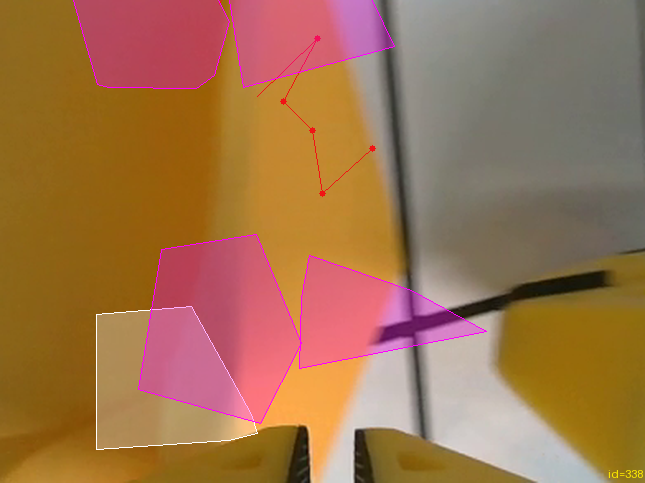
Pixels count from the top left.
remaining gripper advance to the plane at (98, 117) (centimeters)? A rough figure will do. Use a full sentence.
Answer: To be level with the plane at (98, 117), the gripper must still advance 4 cm.
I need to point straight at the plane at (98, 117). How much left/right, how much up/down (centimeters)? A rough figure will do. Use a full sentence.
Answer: To center the plane at (98, 117) on the tool axis, the gripper moves 4 cm to the left and 4 cm up.
